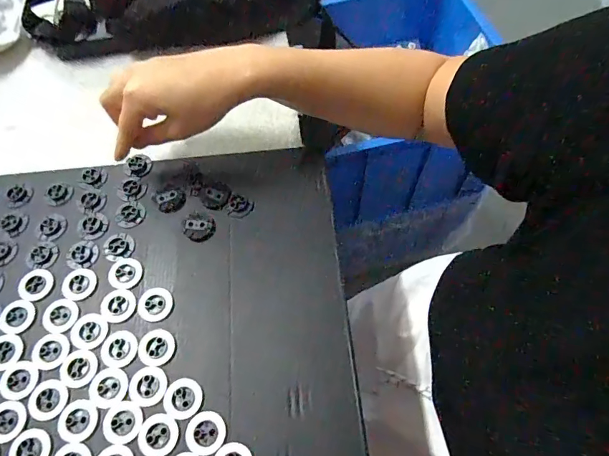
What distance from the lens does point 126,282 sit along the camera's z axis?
13.95 inches

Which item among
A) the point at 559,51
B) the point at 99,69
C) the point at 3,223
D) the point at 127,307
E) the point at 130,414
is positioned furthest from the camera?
the point at 99,69

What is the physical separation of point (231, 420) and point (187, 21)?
434mm

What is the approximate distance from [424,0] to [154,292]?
0.911 m

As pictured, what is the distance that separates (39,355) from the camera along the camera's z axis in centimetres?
32.7

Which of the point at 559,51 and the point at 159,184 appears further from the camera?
the point at 159,184

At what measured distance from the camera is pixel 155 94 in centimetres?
32.0

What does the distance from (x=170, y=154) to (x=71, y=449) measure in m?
0.273

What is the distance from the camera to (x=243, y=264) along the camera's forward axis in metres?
0.366

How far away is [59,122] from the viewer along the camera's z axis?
1.504 ft

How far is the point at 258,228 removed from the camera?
1.250 feet

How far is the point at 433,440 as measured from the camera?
0.446 m

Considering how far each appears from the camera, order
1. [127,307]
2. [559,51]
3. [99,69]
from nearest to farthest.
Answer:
[559,51] → [127,307] → [99,69]

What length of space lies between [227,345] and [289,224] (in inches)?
4.75

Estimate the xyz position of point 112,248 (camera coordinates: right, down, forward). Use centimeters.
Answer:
(-17.4, 1.8, 36.8)

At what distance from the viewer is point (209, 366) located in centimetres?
32.8

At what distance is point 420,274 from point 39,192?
450 mm

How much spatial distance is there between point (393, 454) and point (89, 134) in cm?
48.7

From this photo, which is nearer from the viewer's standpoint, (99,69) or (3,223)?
(3,223)

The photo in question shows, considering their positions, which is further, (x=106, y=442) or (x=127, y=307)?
(x=127, y=307)

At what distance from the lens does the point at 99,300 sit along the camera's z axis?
348 millimetres

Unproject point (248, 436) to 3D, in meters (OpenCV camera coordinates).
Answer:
(-0.042, 0.154, 0.304)

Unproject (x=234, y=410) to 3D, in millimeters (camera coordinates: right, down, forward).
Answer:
(-54, 139, 313)
